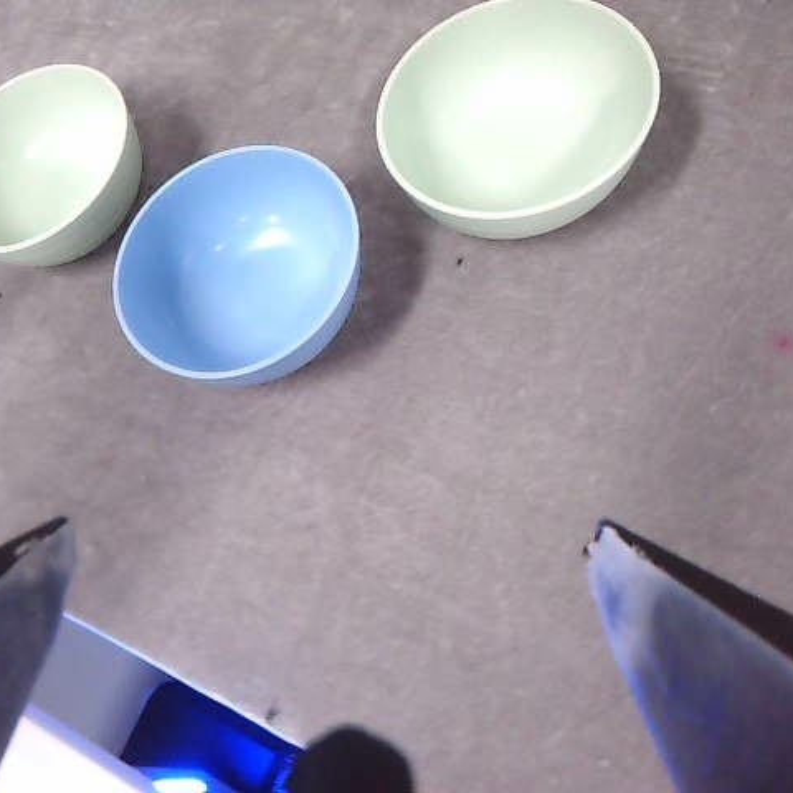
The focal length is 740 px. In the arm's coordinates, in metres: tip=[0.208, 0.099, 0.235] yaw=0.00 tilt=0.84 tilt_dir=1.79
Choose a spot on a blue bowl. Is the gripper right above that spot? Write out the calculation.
Blue bowl: at (240, 263)
Going straight down, the gripper lands at: (454, 666)
Offset right in the picture ≈ -0.110 m
Offset up in the picture ≈ 0.224 m
Picture right, in the arm's axes = (cos(yaw), sin(yaw)) = (cos(0.00), sin(0.00)) = (1.000, 0.000)
Picture up, in the arm's axes = (-sin(yaw), cos(yaw)) = (0.000, 1.000)
Move = offset right · picture right + offset up · picture up = -0.110 · (1.000, 0.000) + 0.224 · (0.000, 1.000) = (-0.110, 0.224) m
Target = tip + move = (0.208, 0.099) + (-0.110, 0.224) = (0.098, 0.323) m
Length of the move = √((-0.110)² + 0.224²) = 0.250 m
Lined up (within 0.02 m)? 0.250 ≥ 0.02, so no
